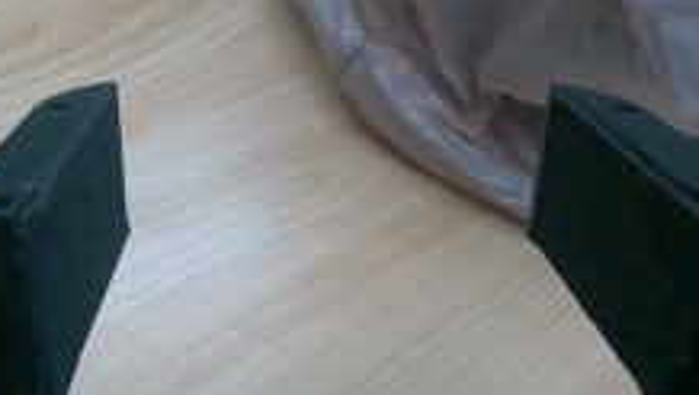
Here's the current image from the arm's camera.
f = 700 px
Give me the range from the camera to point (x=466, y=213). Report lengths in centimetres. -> 25.4 cm
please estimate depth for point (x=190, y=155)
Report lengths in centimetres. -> 24.4 cm
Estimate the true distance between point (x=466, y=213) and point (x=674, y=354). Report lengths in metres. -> 0.171 m
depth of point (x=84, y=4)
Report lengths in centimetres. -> 28.8 cm
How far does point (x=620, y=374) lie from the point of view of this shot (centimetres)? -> 22.3 cm
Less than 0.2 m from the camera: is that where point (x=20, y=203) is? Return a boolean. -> true
